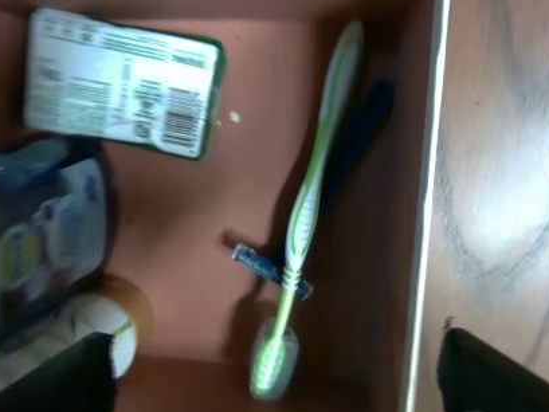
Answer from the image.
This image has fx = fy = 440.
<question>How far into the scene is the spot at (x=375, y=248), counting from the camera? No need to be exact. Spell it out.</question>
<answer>two hundred twenty-seven millimetres</answer>
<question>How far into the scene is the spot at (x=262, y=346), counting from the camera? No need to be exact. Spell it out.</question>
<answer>two hundred fourteen millimetres</answer>
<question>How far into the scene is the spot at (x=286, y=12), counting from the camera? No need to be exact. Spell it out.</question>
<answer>one hundred ninety-four millimetres</answer>
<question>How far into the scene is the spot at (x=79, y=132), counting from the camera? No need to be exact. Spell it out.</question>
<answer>two hundred one millimetres</answer>
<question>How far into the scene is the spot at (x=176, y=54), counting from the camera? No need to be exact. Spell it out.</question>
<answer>one hundred ninety-three millimetres</answer>
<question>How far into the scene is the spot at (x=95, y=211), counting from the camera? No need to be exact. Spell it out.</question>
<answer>two hundred nine millimetres</answer>
